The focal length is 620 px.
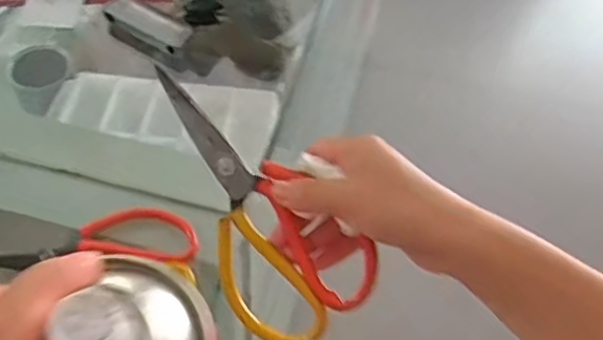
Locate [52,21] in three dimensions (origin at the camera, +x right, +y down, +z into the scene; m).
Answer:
(-0.241, -0.144, 0.607)

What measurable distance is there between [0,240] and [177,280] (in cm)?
50.1

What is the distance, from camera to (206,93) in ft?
2.380

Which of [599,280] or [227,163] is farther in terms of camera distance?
[227,163]

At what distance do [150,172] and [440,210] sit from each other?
0.274 metres

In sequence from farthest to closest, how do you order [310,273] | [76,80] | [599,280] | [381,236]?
[76,80], [310,273], [381,236], [599,280]

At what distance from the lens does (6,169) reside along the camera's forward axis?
0.507 metres

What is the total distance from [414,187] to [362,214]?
0.109ft

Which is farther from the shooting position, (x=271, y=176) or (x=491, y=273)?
(x=271, y=176)

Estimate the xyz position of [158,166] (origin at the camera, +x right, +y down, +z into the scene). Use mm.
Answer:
(-119, -3, 520)

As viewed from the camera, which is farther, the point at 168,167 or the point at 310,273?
the point at 168,167

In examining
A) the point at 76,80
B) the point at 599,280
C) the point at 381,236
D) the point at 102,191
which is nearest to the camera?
the point at 599,280

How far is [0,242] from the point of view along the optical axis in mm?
622

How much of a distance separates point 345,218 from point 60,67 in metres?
0.647

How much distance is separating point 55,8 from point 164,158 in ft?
0.703

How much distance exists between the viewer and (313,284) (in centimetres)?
37.8

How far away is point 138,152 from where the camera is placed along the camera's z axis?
52.7 centimetres

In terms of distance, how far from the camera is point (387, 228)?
0.339 metres

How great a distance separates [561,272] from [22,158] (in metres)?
0.415

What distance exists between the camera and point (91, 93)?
2.348 ft

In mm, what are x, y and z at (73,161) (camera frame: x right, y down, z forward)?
(-186, -7, 511)

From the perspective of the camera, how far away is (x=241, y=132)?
67.7 centimetres

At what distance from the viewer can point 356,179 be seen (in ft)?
1.132
